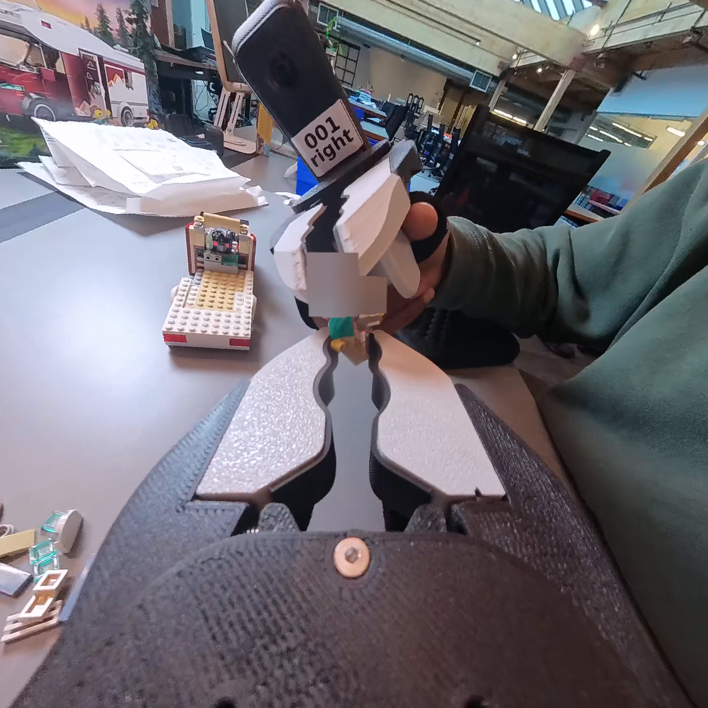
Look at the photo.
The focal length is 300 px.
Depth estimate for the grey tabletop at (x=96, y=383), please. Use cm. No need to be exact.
Approximately 21 centimeters.

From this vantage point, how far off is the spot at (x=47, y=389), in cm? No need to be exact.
Close to 19 centimeters.

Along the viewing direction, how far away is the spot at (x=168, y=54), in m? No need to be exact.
It's about 2.36 meters away.

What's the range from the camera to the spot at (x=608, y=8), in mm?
4552 millimeters from the camera.

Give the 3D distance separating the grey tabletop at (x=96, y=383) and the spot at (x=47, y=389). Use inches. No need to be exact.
Looks like 1 inch.

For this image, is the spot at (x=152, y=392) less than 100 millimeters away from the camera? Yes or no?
no

